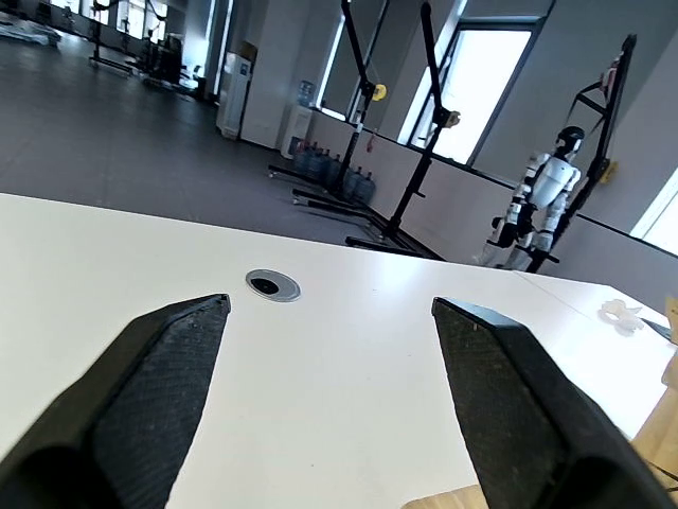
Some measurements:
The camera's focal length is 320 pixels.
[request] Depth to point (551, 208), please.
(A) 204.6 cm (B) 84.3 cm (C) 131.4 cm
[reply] A
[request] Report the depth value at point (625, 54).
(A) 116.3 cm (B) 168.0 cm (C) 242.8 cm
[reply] B
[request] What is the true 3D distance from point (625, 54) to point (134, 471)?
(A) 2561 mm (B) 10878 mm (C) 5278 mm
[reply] A
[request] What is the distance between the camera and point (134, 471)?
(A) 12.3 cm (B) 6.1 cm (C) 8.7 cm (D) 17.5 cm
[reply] B
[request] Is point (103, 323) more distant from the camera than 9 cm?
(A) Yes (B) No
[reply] A
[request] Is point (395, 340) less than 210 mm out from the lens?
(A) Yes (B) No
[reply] B
